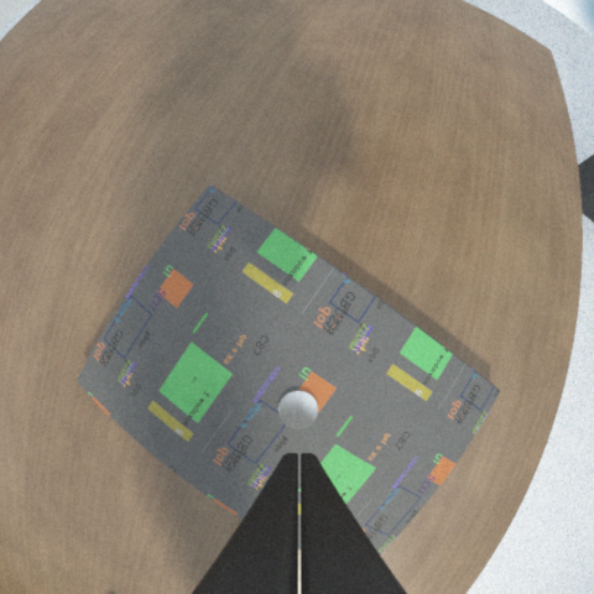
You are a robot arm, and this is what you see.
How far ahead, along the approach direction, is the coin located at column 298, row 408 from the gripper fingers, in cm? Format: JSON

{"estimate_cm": 4.9}

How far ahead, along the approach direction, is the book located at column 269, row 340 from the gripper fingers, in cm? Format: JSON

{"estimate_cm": 6.6}

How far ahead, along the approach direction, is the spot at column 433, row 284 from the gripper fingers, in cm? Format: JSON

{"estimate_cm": 9.3}

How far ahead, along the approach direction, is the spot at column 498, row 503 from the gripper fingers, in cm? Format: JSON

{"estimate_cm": 2.5}

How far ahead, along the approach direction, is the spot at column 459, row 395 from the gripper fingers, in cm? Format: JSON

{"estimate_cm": 5.3}

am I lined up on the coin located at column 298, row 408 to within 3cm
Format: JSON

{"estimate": true}

